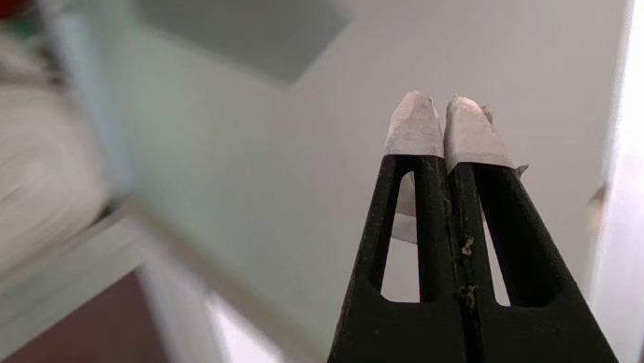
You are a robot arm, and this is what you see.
**Question:** What depth does the camera see the surface at (414,57) at? Measure in cm.
**Answer:** Roughly 32.4cm

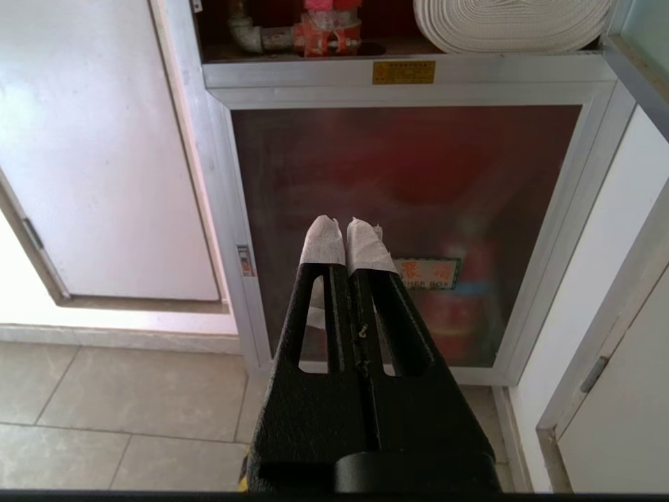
**Question:** What depth does the camera see the surface at (605,28) at? Measure in cm.
**Answer:** Roughly 64.4cm

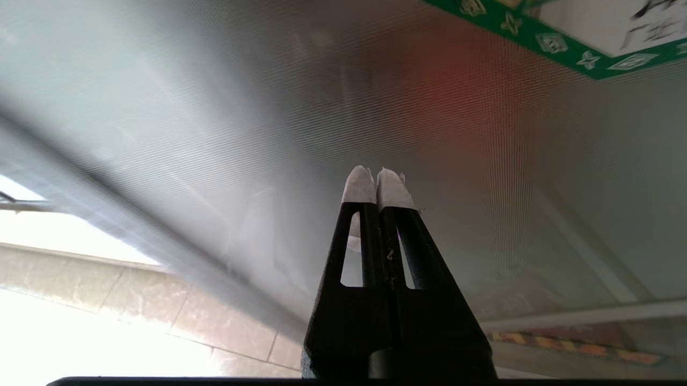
**Question:** What depth does the camera see the surface at (74,309) at? Measure in cm.
**Answer:** Roughly 207.0cm

